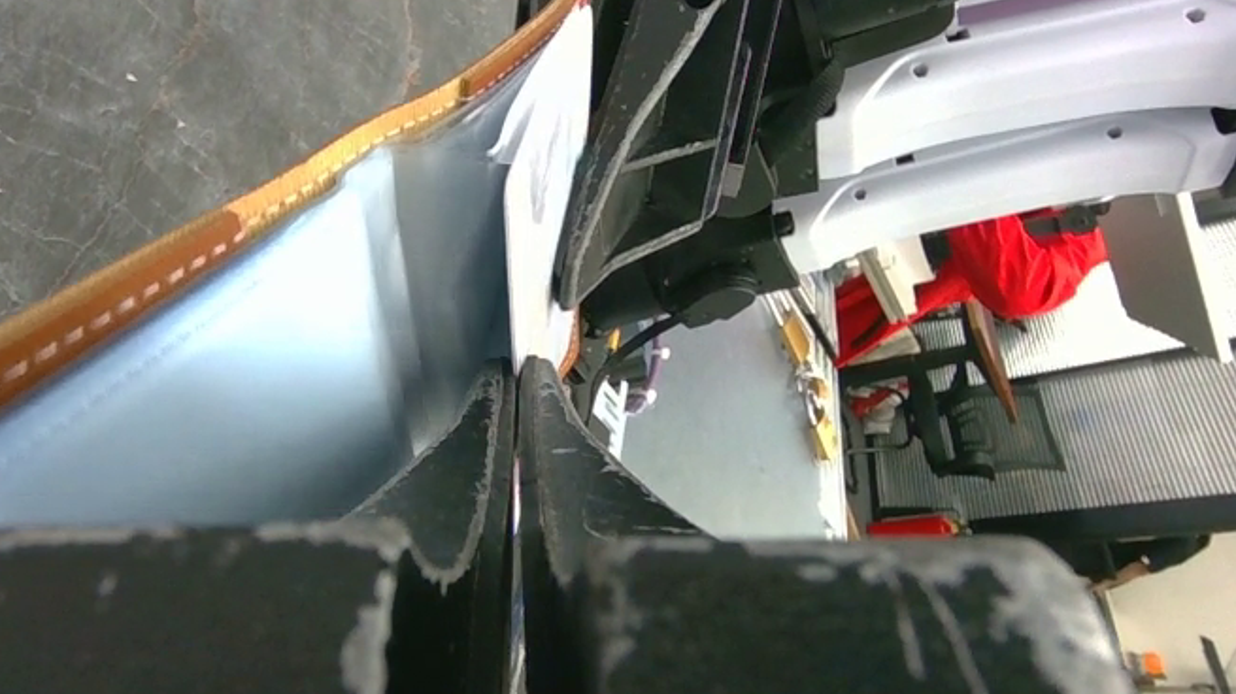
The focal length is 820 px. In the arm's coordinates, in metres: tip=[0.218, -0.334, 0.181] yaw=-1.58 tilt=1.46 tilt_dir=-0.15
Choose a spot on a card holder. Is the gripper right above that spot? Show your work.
Card holder: at (295, 327)
Going straight down, the gripper lands at: (68, 512)
Offset right in the image ~ -0.052 m (as if seen from straight overhead; perspective puts the point's pixel right of the landing spot)
Offset up in the image ~ -0.010 m (as if seen from straight overhead; perspective puts the point's pixel above the landing spot)
Image right, in the arm's axes = (cos(yaw), sin(yaw)) = (cos(-1.58), sin(-1.58)) = (-0.009, -1.000)
Image up, in the arm's axes = (-sin(yaw), cos(yaw)) = (1.000, -0.009)
Move = offset right * image right + offset up * image up = -0.052 * (-0.009, -1.000) + (-0.010) * (1.000, -0.009) = (-0.010, 0.052) m
Goal = tip + move = (0.218, -0.334) + (-0.010, 0.052) = (0.208, -0.282) m
Length of the move = sqrt((-0.010)**2 + 0.052**2) = 0.053 m
Lined up (within 0.02 m)? 0.053 >= 0.02, so no
